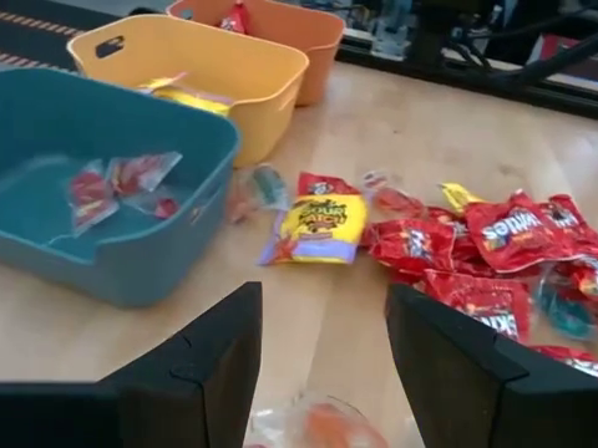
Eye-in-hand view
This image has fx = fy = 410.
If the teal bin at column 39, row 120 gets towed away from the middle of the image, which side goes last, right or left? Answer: Right
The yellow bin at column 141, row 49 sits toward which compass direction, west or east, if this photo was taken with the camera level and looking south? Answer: East
